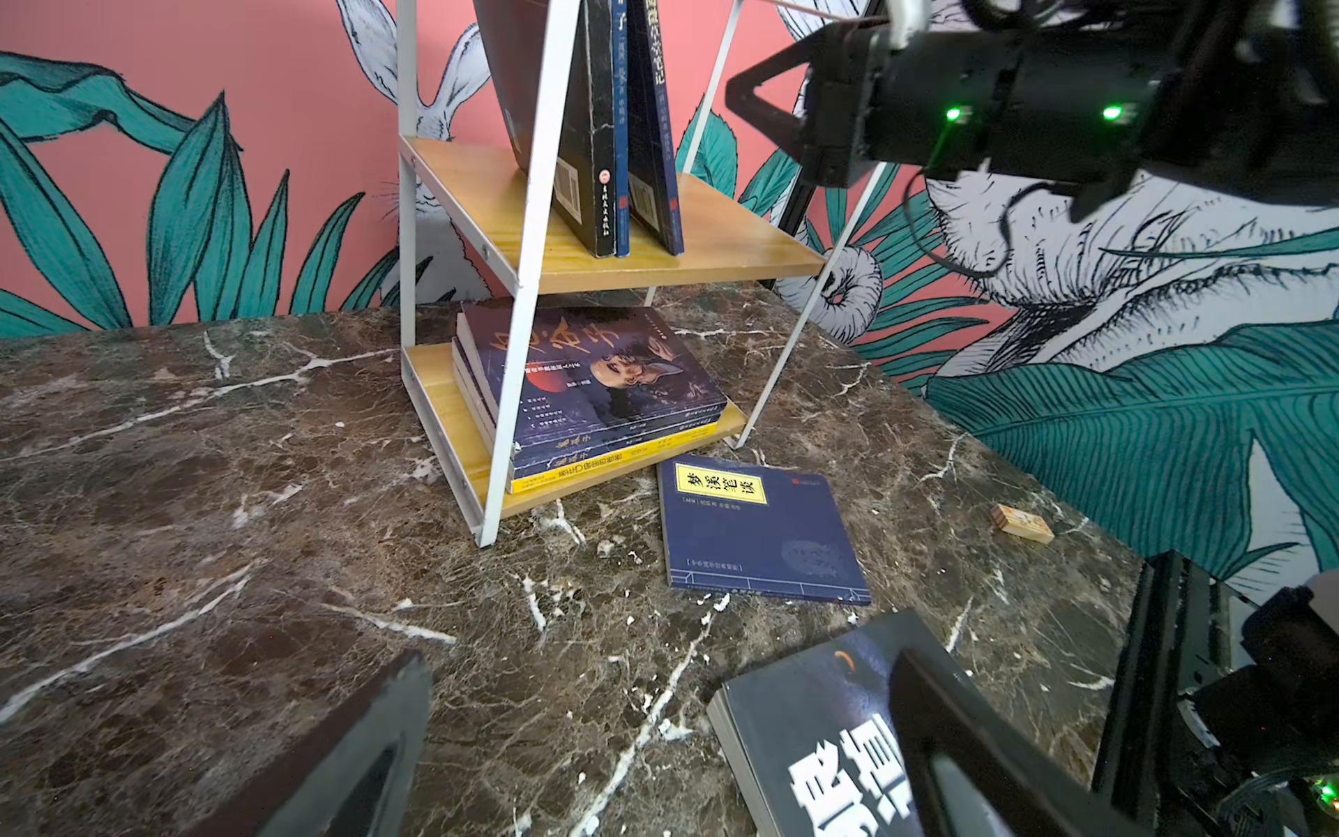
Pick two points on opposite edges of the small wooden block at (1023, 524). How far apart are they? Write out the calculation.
True span ≈ 7.3 cm
Opposite edges: (991, 515), (1052, 533)
Apparent span = √((1052 - 991)² + (533 - 515)²) = 64 px
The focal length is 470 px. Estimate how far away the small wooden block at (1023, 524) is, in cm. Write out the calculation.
Distance = focal length · true span / apparent span = 470 · 7.3 / 64 = 53.6 cm
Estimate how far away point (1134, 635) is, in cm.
48.3
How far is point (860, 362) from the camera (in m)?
0.795
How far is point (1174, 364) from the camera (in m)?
0.590
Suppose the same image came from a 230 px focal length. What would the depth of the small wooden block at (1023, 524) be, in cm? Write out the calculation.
Distance = focal length · true span / apparent span = 230 · 7.3 / 64 = 26.2 cm
